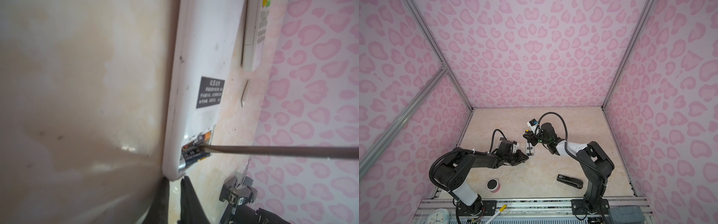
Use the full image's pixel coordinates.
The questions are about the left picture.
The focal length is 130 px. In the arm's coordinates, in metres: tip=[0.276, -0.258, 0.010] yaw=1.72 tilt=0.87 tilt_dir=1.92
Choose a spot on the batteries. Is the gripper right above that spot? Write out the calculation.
Batteries: pixel (195, 147)
Going straight down, the gripper lands at: (166, 179)
Gap right in the image: about 0.018 m
Gap up in the image: about 0.024 m
Image right, in the arm's axes = (cos(yaw), sin(yaw)) = (cos(1.72), sin(1.72)) = (-0.149, 0.989)
Image up, in the arm's axes = (-sin(yaw), cos(yaw)) = (-0.989, -0.149)
Move = gap right * image right + gap up * image up = 0.018 * (-0.149, 0.989) + 0.024 * (-0.989, -0.149) = (-0.026, 0.014) m
Goal = tip + move = (0.276, -0.258) + (-0.026, 0.014) = (0.250, -0.244) m
Length of the move = sqrt((-0.026)^2 + 0.014^2) = 0.030 m
Lined up (within 0.02 m)? 0.030 >= 0.02, so no
